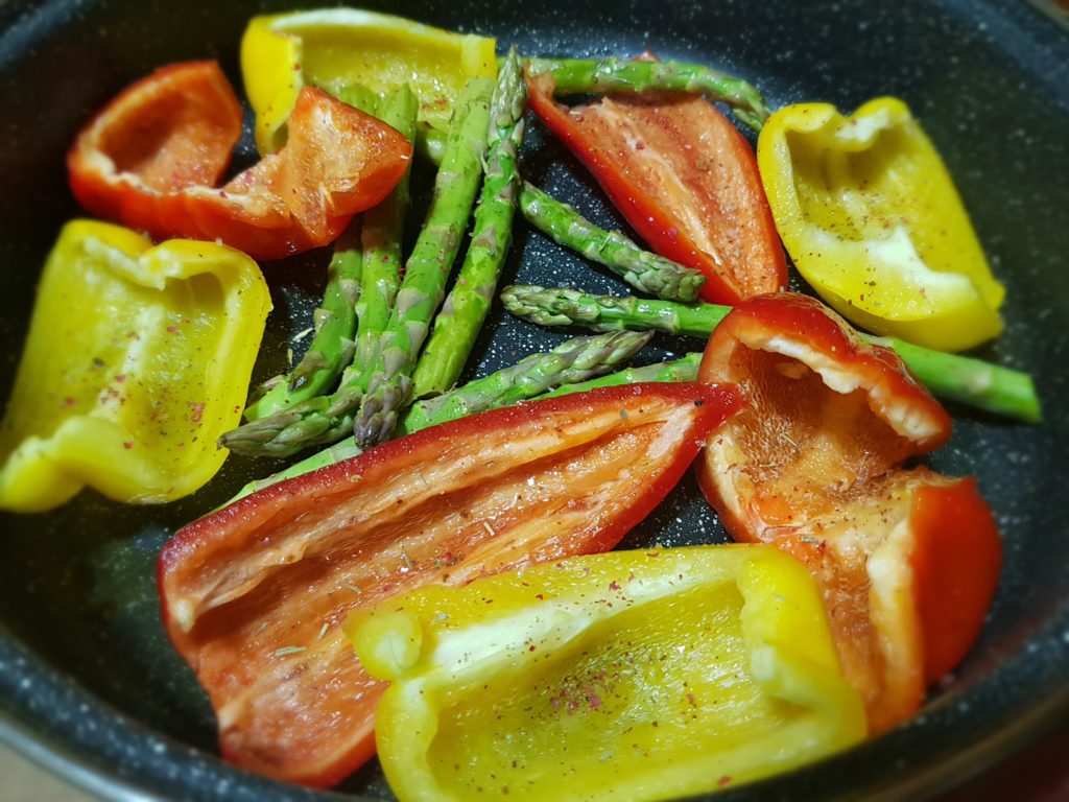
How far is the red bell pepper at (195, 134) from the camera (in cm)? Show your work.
Edge pixels: (86, 125), (383, 200)
Real size: about 8.1 cm
Size in the image = sqrt((383 - 86)^2 + (200 - 125)^2) = 306 px
Focal length: about 800 px
Depth = focal length * real size / size in the image = 800 * 8.1 / 306 = 21.2 cm
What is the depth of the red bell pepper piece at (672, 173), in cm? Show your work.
Edge pixels: (538, 75), (733, 305)
Real size: about 8.2 cm
Size in the image = sqrt((733 - 538)^2 + (305 - 75)^2) = 302 px
Depth = focal length * real size / size in the image = 800 * 8.2 / 302 = 21.7 cm
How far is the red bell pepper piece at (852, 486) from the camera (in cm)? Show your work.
Edge pixels: (727, 313), (969, 651)
Real size: about 8.1 cm
Size in the image = sqrt((969 - 727)^2 + (651 - 313)^2) = 416 px
Depth = focal length * real size / size in the image = 800 * 8.1 / 416 = 15.6 cm
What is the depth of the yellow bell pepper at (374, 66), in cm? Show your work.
Edge pixels: (242, 84), (496, 54)
Real size: about 7.3 cm
Size in the image = sqrt((496 - 242)^2 + (84 - 54)^2) = 256 px
Depth = focal length * real size / size in the image = 800 * 7.3 / 256 = 22.8 cm
